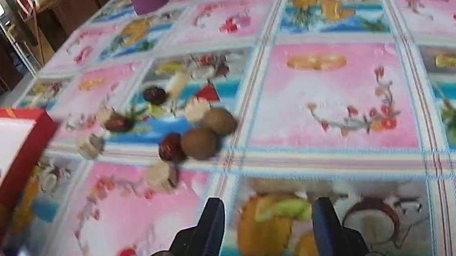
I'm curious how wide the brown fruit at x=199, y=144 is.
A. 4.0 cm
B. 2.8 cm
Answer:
B
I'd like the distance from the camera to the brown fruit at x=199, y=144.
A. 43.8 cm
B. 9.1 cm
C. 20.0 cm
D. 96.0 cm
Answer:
C
